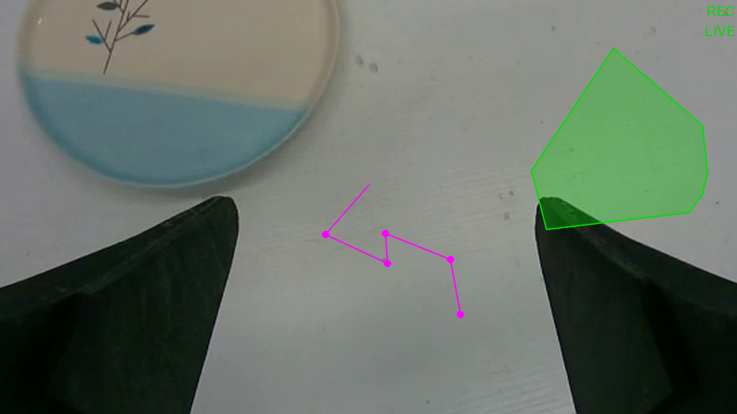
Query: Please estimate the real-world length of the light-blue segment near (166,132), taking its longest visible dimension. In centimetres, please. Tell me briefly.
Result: Lengthwise, the light-blue segment near (166,132) comes in at around 14.9 cm.
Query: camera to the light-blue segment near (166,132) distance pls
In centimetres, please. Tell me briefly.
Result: The light-blue segment near (166,132) appears at a camera distance of 34.0 cm.
